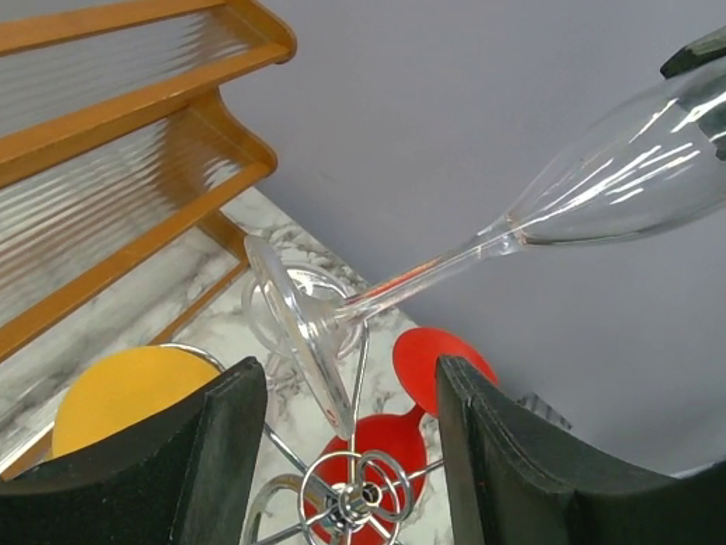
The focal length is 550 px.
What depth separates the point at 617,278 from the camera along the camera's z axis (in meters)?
0.753

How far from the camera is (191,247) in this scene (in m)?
0.742

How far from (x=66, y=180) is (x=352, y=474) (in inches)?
24.29

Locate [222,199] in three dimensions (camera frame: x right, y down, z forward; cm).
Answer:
(-15.0, -7.7, 59.6)

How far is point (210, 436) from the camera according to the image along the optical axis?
0.304ft

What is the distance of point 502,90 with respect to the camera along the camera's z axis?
2.309 feet

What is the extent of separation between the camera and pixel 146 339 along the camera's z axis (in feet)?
2.049

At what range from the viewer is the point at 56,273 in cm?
62.1

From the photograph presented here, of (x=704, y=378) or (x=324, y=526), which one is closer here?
(x=324, y=526)

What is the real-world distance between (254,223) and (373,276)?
0.218m

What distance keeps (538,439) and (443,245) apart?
0.769 m

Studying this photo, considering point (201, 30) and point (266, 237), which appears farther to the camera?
point (266, 237)

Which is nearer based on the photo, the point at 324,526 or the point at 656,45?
the point at 324,526

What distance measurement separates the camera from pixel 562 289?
2.614 ft

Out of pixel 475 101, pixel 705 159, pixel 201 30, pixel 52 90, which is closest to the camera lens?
pixel 705 159

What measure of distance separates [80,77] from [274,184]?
0.455 m

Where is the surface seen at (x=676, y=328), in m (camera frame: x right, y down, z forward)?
(0.437, 0.078, 0.747)

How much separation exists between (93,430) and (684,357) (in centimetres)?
78.8

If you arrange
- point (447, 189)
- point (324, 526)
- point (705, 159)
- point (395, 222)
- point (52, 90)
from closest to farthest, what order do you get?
point (705, 159) → point (324, 526) → point (52, 90) → point (447, 189) → point (395, 222)

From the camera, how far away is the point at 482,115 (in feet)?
2.390

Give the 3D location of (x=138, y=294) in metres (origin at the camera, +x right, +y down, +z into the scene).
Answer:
(-0.267, 0.027, 0.656)

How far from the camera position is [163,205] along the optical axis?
2.503ft

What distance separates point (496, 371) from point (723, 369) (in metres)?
0.329
